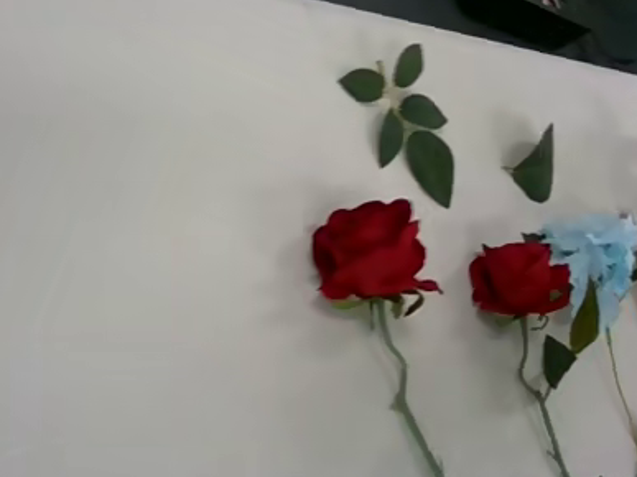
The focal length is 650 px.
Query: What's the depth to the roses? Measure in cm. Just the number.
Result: 42.6
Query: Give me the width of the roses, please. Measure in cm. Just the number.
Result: 7.8
